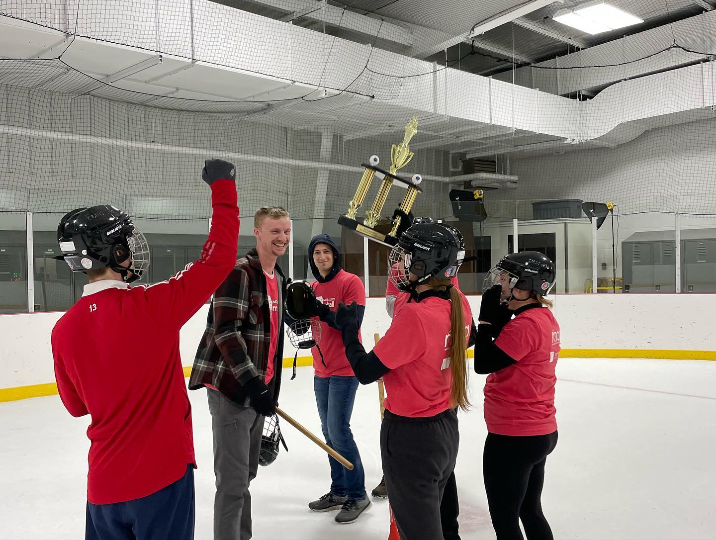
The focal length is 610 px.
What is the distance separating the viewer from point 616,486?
3479 mm

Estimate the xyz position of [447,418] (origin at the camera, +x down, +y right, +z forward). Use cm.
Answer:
(46, 28, 187)

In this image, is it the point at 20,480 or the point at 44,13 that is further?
the point at 44,13

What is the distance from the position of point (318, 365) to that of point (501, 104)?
7636 mm

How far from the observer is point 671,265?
869 cm

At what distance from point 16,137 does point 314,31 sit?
3.98m

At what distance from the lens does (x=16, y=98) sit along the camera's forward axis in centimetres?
766

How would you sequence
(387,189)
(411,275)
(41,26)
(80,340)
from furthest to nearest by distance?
1. (41,26)
2. (387,189)
3. (411,275)
4. (80,340)

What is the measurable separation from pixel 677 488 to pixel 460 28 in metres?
6.77

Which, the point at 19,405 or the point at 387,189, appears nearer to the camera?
the point at 387,189

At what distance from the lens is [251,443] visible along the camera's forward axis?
233 centimetres

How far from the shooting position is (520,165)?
43.1 feet

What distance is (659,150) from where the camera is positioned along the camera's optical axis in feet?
36.8

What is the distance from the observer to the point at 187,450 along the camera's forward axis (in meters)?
1.51

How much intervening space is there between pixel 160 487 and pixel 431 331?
2.74ft

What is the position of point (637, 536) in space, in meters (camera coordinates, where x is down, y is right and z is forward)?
(1.24, 1.30, 2.83)

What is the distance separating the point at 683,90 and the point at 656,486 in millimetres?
7897

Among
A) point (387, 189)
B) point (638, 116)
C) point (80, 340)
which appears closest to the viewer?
point (80, 340)

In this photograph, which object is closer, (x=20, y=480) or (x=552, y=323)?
(x=552, y=323)

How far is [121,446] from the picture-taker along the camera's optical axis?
141cm

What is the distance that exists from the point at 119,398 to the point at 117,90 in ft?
24.3

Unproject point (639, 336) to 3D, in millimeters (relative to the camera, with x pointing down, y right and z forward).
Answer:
(920, 3905, 8422)

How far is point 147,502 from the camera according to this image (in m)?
1.42
